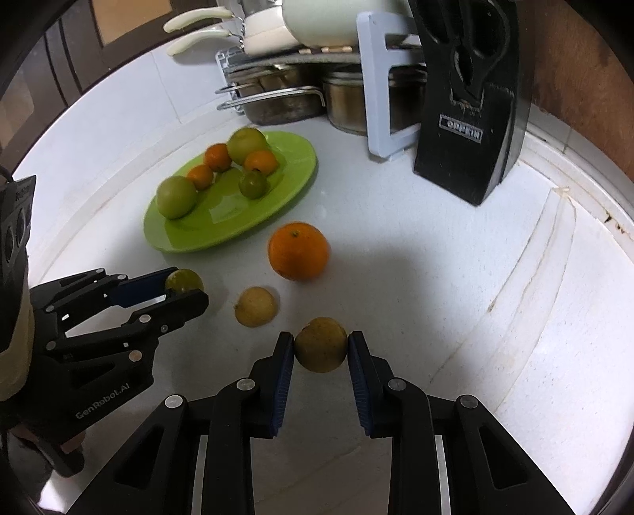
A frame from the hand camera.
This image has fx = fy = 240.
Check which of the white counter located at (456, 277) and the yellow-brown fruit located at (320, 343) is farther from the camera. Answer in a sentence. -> Of the white counter located at (456, 277) and the yellow-brown fruit located at (320, 343), the more distant from the viewpoint is the white counter.
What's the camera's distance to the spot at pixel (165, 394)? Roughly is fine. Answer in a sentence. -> The range from the camera to the spot at pixel (165, 394) is 14 centimeters.
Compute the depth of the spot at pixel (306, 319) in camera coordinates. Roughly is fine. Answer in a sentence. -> The spot at pixel (306, 319) lies at roughly 16 centimeters from the camera.
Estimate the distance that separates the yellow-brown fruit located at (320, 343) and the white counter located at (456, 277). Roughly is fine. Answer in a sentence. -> The distance separating the yellow-brown fruit located at (320, 343) and the white counter located at (456, 277) is roughly 11 centimeters.
